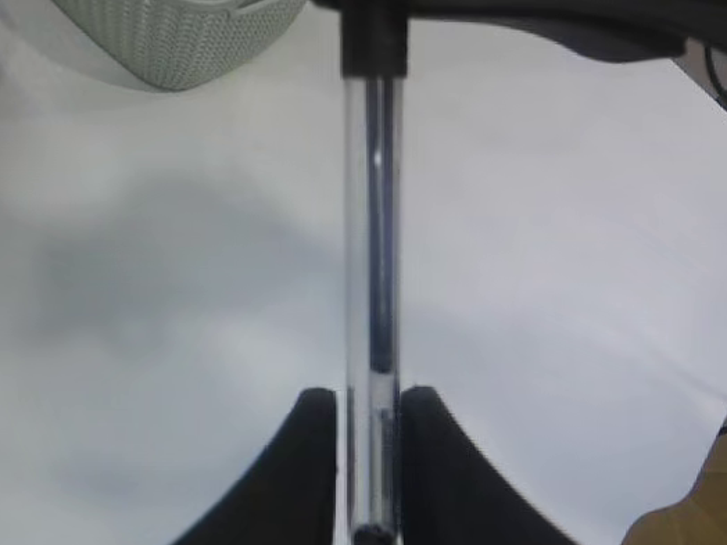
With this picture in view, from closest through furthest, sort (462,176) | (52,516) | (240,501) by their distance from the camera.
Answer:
(240,501) → (52,516) → (462,176)

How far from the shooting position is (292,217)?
1.442 feet

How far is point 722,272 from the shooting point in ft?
1.94

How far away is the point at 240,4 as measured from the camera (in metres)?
0.38

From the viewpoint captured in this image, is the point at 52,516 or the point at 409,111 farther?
the point at 409,111

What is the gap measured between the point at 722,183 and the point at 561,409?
13.17 inches

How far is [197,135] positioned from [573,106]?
1.147 feet

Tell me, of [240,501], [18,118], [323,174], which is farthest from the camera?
[323,174]

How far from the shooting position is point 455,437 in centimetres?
9.8

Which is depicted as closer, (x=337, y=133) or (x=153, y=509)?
(x=153, y=509)

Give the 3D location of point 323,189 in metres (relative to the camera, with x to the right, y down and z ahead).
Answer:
(-0.027, -0.056, 0.460)

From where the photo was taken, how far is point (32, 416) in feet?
1.08

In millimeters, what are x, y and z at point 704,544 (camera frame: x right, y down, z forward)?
(742, 592, 1524)

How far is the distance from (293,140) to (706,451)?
365 millimetres

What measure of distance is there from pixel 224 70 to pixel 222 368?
206mm

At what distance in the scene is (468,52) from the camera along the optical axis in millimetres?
588

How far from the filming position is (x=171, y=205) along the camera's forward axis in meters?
0.41

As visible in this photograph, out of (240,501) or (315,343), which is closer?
(240,501)

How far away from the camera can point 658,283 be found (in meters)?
0.55

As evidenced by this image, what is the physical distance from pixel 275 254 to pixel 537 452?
0.676 ft

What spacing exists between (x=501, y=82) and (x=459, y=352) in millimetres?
266

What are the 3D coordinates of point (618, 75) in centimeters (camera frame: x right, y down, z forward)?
(24.7, -19.2, 66.6)

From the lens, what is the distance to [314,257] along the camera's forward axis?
1.420 feet
